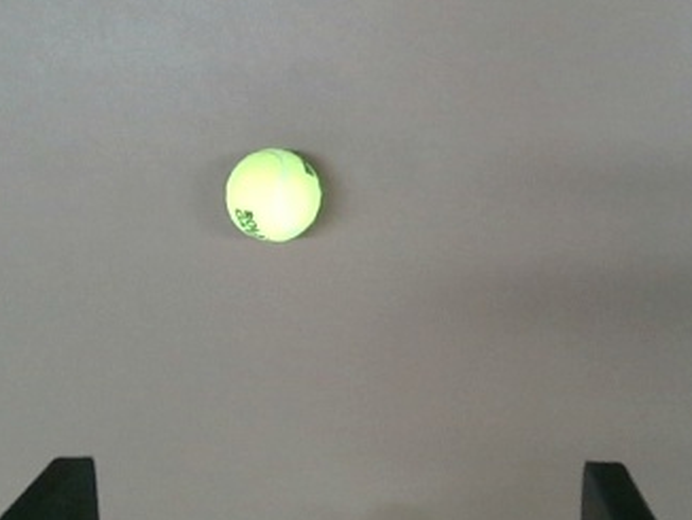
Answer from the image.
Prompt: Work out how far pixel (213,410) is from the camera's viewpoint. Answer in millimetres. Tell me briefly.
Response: In camera coordinates, pixel (213,410) has a depth of 681 millimeters.

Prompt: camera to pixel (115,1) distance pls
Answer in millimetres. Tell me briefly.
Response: The range from the camera to pixel (115,1) is 618 millimeters.

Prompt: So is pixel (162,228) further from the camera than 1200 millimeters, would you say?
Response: No

